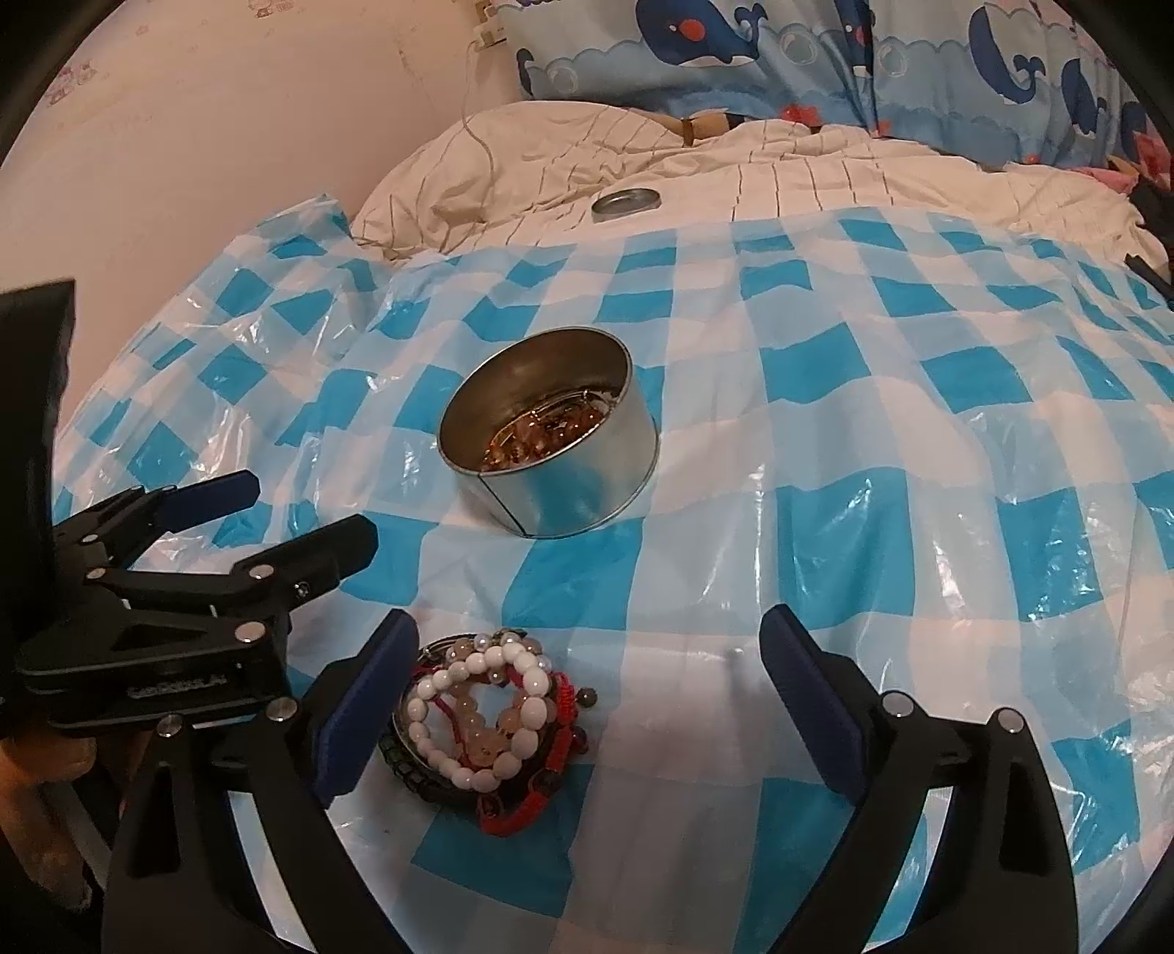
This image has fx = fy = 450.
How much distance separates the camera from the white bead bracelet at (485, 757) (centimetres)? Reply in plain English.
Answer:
The photo places the white bead bracelet at (485, 757) at a depth of 11.9 cm.
